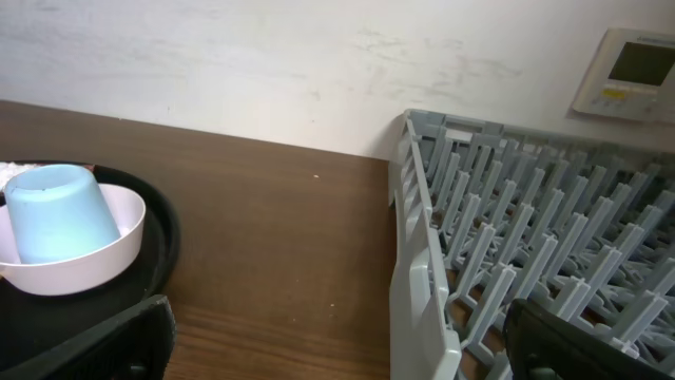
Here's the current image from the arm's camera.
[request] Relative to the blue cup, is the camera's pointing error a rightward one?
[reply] yes
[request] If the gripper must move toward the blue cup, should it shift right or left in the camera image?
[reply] left
